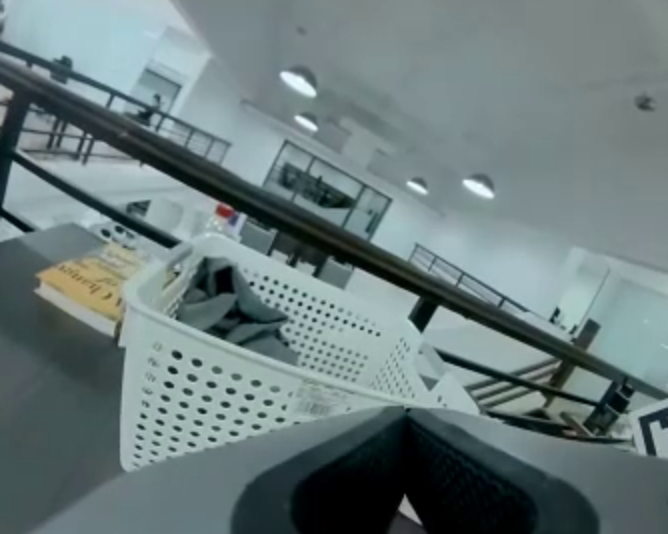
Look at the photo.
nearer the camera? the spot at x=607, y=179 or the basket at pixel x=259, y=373 The basket at pixel x=259, y=373, it seems.
